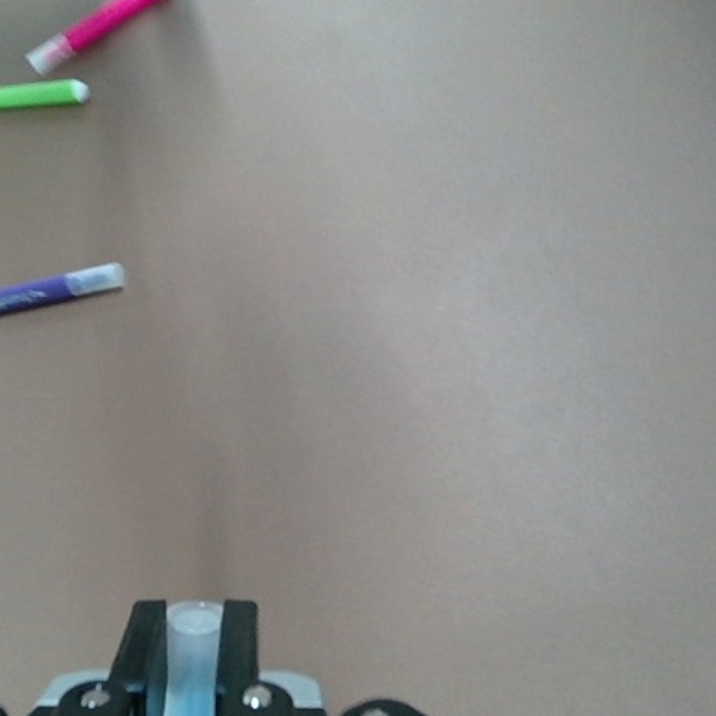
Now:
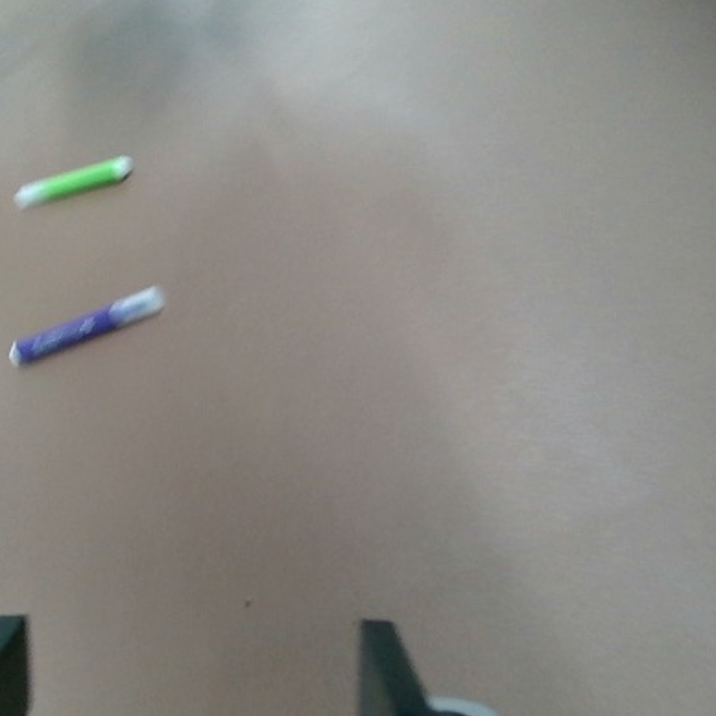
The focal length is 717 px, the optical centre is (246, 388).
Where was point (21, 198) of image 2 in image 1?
out of view
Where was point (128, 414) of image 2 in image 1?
[83, 406]
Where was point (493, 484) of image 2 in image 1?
[463, 563]
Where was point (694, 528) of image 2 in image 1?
[651, 647]
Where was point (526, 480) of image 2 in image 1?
[496, 566]
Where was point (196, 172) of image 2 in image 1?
[166, 113]
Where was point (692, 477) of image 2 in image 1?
[657, 593]
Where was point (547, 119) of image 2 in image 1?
[564, 138]
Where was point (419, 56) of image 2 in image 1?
[431, 18]
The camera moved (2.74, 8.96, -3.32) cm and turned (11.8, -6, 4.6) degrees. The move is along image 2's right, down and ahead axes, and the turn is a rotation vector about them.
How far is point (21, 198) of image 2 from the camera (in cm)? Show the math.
Same point in image 1: out of view, so can't triangulate
Depth ≈ 70.2 cm
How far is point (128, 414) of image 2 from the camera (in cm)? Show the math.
Same point in image 1: (83, 406)
Lens distortion: small
With the camera's turn undone = (83, 406) rotated by (-11.8, 6, -4.6) degrees = (165, 565)
Parallax in y = 565 - 414 = 151 px
Pixels from centre = 565 - 388 = 177 px
Depth = (focal length × move down - pixels from centre × move ahead) / parallax = (717 × 8.96 - 177 × (-3.32)) / 151 = (6424.32 - (-587.64)) / 151 = 7011.96 / 151 = 46.4 cm
